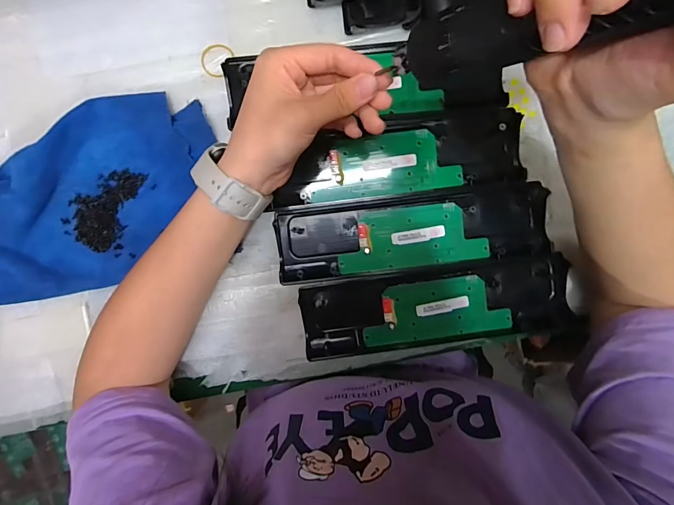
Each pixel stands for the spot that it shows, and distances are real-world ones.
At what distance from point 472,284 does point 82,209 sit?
1.216ft

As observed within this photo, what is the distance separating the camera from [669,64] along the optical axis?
0.129 m

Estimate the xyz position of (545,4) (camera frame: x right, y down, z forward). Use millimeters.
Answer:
(74, -88, 137)

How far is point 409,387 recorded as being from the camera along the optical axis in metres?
0.320

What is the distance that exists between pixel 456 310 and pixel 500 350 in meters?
0.930

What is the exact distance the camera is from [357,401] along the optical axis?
32.2cm

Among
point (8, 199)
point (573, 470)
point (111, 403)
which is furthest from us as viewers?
point (8, 199)

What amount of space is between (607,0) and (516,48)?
0.045 m

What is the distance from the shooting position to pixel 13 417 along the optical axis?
379mm

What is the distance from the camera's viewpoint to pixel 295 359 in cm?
37.9

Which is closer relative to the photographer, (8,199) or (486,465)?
(486,465)

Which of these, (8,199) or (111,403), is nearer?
(111,403)

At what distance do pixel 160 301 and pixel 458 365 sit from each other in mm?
354

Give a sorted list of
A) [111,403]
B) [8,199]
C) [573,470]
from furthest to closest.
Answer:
[8,199]
[111,403]
[573,470]

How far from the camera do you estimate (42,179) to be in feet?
1.132

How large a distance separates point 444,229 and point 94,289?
13.16 inches

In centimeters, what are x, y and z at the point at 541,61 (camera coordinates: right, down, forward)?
(9.5, -8.9, 17.9)

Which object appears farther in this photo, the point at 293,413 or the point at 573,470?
the point at 293,413

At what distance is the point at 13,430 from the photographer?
38.5cm

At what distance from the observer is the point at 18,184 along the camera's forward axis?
0.340 metres

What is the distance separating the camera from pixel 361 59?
255mm

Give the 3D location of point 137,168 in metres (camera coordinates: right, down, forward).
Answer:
(-0.185, -0.078, 0.357)

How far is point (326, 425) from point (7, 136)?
39.9cm
